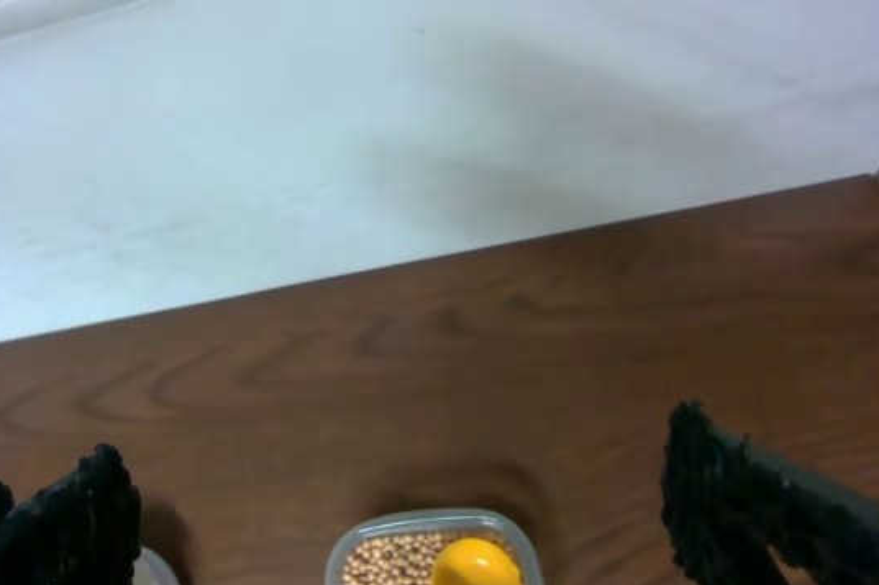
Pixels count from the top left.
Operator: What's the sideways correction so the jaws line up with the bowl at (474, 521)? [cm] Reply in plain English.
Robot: Probably 7.2 cm right.
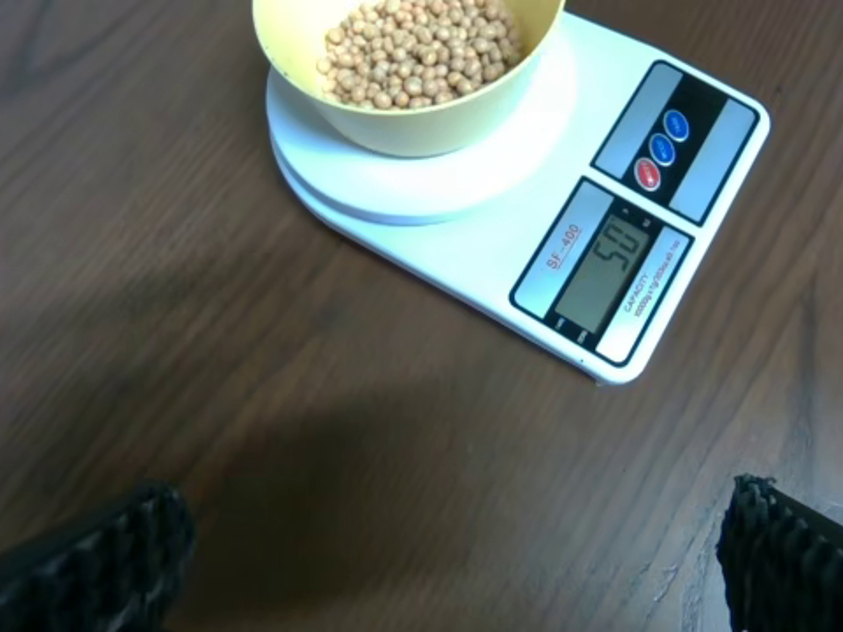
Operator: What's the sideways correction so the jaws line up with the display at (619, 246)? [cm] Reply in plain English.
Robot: Probably 6.8 cm right.
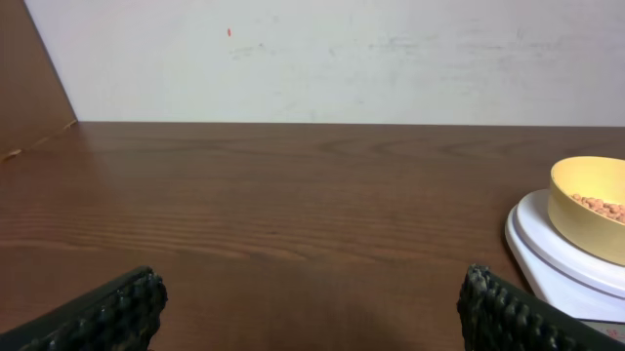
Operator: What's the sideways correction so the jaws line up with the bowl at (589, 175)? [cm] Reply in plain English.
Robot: Probably 27.5 cm right.
